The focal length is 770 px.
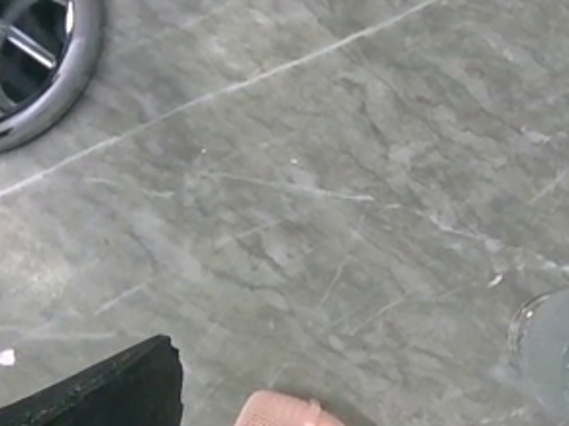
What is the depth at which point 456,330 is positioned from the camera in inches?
16.54

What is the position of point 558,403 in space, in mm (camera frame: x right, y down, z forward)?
(155, 108, 416)

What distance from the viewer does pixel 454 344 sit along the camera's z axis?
1.377ft

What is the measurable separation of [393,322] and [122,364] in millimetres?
305

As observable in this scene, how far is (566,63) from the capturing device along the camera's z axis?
0.423 meters

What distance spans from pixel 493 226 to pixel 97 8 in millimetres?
239

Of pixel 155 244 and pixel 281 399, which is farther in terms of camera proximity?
pixel 155 244

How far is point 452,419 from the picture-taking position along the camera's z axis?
0.418 meters

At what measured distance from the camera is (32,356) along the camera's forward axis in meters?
0.430

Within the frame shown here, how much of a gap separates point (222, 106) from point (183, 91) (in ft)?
0.072

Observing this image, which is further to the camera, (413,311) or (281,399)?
(413,311)

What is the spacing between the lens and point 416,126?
0.425 meters

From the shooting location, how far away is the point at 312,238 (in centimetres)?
42.6

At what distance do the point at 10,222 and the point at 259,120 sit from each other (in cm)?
13.9

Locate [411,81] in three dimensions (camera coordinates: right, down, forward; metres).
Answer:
(0.070, -0.073, 0.426)

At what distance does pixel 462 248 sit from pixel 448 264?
0.038ft

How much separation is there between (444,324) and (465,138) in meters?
0.105

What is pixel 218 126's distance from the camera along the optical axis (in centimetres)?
43.0

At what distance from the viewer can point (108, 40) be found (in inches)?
17.10

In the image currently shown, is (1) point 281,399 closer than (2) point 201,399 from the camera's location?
Yes

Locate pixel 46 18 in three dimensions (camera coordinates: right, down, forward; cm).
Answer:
(-11.6, -9.6, 41.7)
